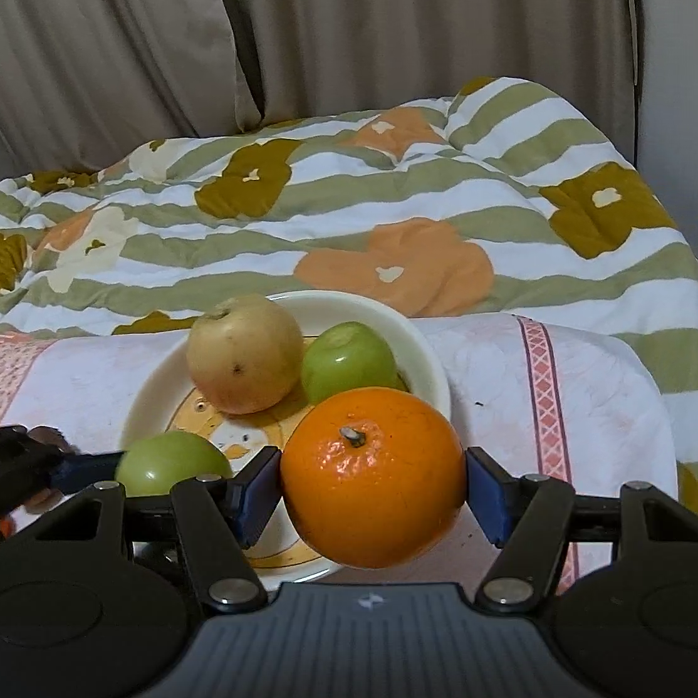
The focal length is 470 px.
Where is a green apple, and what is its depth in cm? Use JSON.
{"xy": [349, 356], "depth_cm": 24.3}
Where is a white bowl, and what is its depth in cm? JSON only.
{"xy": [318, 311], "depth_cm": 31.4}
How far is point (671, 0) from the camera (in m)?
0.64
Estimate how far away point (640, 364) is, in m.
0.26
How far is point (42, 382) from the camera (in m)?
0.36
